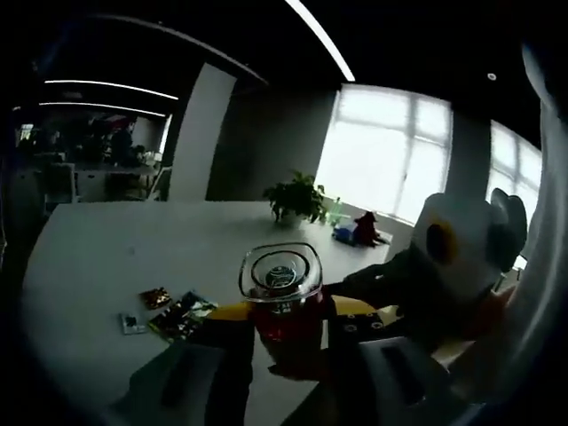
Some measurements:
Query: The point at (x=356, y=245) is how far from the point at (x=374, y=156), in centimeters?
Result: About 167.6 centimeters apart.
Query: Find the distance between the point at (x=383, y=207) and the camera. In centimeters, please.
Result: Approximately 228.1 centimeters.
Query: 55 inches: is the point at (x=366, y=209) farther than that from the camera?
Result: Yes
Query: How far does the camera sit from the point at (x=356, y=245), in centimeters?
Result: Looks like 114.0 centimeters.
